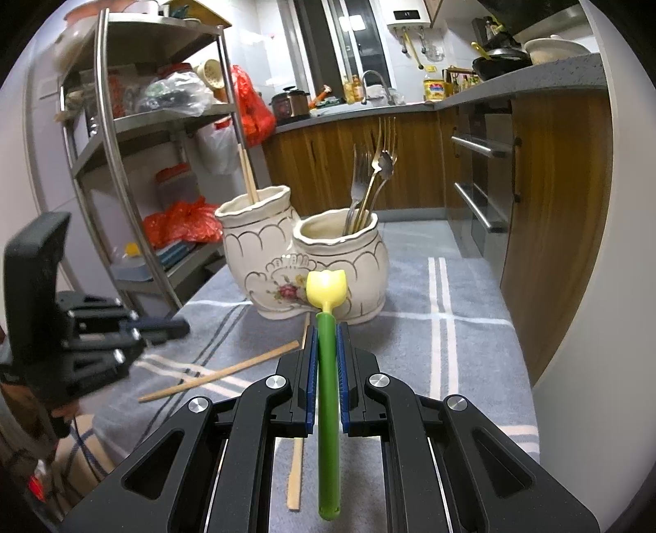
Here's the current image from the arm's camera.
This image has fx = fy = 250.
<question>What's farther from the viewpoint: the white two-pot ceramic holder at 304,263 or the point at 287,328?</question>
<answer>The point at 287,328 is further.</answer>
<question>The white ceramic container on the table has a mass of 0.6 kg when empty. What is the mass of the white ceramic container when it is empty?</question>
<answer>The empty white ceramic container has a mass of 0.6 kg.</answer>
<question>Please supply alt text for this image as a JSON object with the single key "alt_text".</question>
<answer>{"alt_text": "A black gripper holding a green and yellow utensil over a table with a grey striped cloth in a kitchen."}</answer>
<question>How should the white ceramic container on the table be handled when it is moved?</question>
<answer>Gently, upright and with firm support.</answer>
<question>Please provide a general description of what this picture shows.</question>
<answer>A robotic or hand-held gripper holds a green-handled utensil with a yellow end above a cloth-covered table bearing ceramic pots of cutlery and chopsticks, with kitchen cabinets and a metal shelf rack in the background.</answer>
